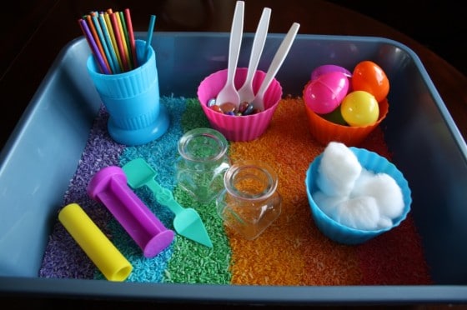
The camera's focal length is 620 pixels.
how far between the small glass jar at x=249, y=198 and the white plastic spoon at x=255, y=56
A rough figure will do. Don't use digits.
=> one hundred fifty-nine millimetres
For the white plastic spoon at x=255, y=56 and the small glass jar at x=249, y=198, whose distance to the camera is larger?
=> the white plastic spoon
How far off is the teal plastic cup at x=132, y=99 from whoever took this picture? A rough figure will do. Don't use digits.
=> five hundred seventy millimetres
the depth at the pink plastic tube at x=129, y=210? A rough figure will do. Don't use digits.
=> five hundred thirty-five millimetres
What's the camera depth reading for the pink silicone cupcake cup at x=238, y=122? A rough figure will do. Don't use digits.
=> five hundred seventy-nine millimetres
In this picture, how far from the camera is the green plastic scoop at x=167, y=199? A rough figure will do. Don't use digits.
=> five hundred forty-five millimetres
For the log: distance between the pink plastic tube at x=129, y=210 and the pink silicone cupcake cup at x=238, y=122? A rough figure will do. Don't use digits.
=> one hundred thirty-one millimetres
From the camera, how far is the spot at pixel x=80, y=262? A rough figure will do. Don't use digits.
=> five hundred twenty-one millimetres
